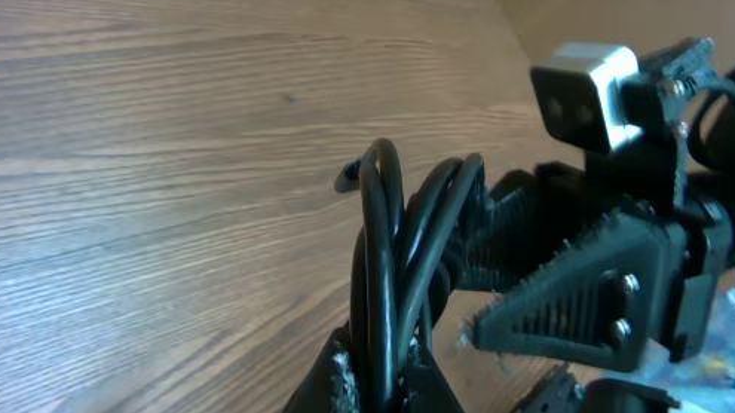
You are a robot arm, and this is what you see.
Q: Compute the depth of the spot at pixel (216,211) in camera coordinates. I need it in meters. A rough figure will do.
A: 0.41 meters
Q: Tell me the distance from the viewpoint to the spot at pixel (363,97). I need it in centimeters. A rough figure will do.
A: 59 centimeters
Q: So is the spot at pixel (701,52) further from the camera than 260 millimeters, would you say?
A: no
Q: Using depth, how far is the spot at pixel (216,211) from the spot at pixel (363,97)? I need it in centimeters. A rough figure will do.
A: 25 centimeters
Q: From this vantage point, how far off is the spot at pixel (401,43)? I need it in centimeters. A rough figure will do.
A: 69 centimeters
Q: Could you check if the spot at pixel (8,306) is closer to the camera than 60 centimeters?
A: yes
